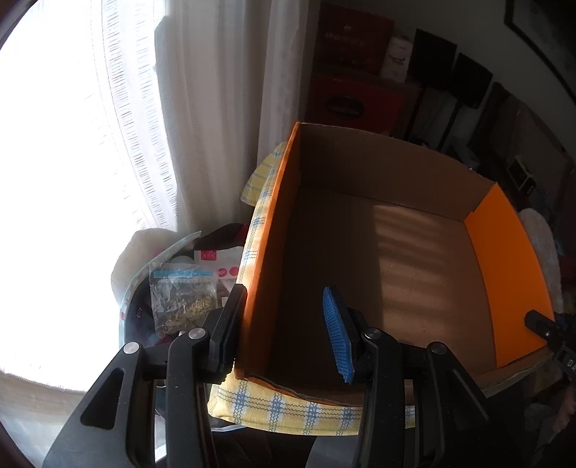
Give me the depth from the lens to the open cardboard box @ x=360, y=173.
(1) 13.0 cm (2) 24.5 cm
2
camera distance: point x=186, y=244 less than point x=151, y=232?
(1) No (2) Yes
1
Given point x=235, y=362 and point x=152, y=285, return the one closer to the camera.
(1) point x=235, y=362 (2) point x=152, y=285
1
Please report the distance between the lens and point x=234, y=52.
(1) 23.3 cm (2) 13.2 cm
1
